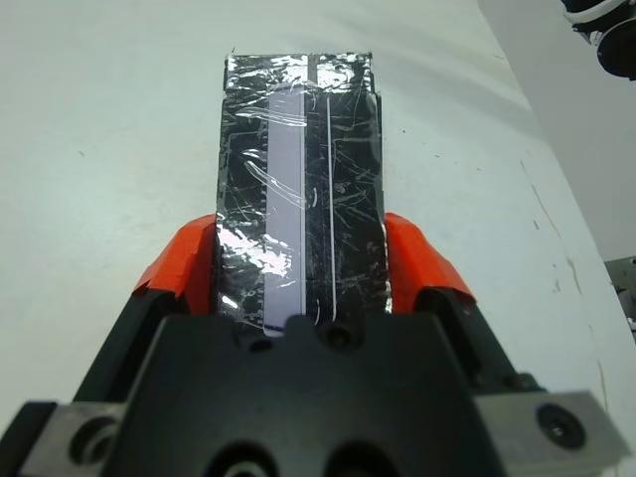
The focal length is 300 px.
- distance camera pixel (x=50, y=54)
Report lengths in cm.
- I'd estimate 16.3 cm.
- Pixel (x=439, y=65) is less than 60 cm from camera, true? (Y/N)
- Y.
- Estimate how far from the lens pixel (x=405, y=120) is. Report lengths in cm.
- It's 24.0 cm away.
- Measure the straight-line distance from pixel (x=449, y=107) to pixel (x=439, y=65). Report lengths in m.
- Close to 0.083 m.
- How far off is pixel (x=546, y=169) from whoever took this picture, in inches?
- Its depth is about 10.6 in.
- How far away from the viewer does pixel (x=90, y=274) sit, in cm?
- 11.2 cm.
